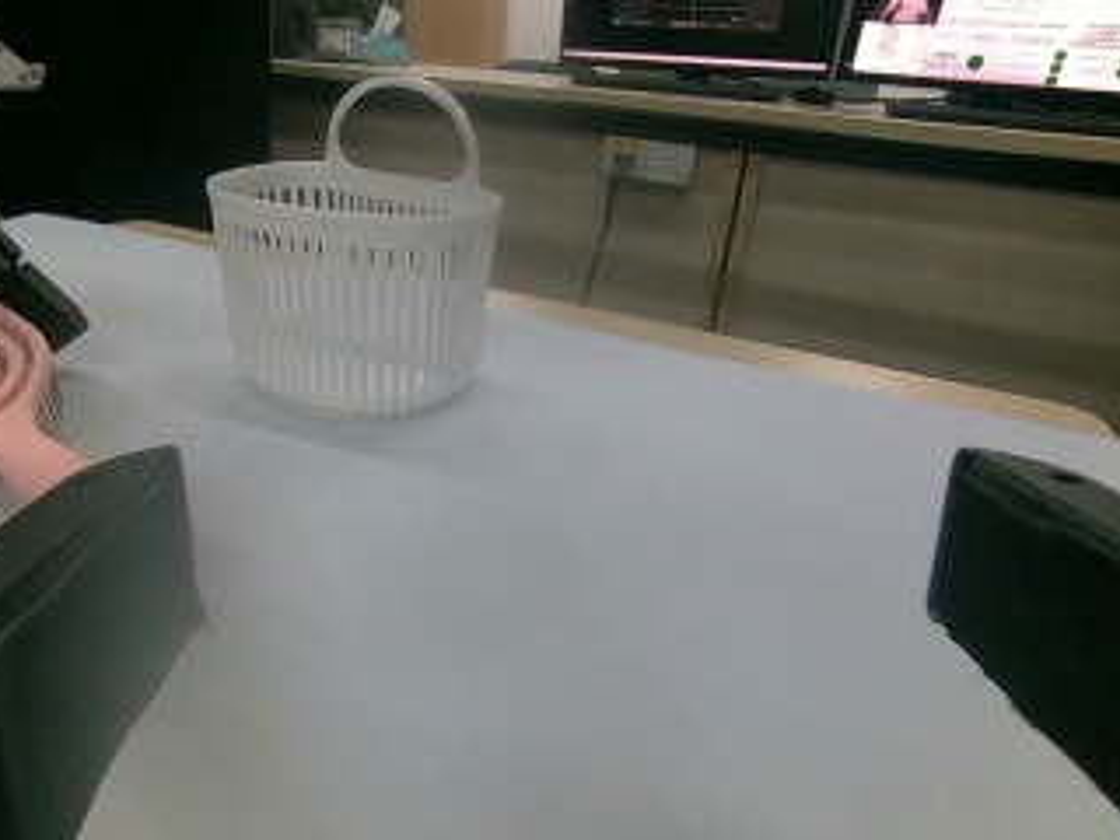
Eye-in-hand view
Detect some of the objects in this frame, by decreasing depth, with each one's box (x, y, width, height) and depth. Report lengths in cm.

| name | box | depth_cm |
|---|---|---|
| white power socket | [602, 136, 94, 50] | 142.4 |
| white plastic basket | [206, 77, 294, 336] | 31.9 |

